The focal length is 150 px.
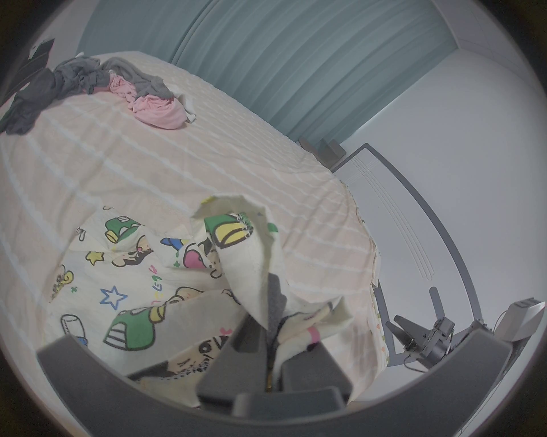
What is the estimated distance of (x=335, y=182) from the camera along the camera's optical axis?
2.428 feet

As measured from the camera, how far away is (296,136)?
4.601ft

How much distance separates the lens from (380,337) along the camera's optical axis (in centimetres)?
41.3

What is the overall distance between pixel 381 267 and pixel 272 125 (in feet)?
4.634

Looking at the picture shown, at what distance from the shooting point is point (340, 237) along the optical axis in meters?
0.485

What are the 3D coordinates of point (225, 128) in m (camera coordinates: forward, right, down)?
(0.504, -0.186, -0.351)

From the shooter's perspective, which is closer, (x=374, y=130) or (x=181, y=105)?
(x=181, y=105)

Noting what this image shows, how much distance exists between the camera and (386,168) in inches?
33.87

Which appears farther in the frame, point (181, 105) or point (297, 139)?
point (297, 139)

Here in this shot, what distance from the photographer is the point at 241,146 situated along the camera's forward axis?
49.8 cm

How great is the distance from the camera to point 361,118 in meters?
1.173

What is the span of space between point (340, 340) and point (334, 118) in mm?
1666

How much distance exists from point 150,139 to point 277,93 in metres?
1.205

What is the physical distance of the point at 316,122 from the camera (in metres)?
1.277

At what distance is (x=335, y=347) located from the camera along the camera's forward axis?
26.6 centimetres

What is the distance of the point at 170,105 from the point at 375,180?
117.4cm

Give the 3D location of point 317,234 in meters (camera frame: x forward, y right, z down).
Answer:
(0.455, 0.140, 0.049)

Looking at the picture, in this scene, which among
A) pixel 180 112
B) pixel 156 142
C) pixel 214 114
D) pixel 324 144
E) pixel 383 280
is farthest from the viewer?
pixel 324 144

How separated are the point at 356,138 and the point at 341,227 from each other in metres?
1.226

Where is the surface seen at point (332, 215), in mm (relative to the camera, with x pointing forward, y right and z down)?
(546, 229, -13)

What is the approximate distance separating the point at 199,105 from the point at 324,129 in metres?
1.281

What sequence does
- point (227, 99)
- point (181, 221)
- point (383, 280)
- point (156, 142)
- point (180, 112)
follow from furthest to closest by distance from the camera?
point (227, 99) > point (383, 280) > point (180, 112) > point (156, 142) > point (181, 221)
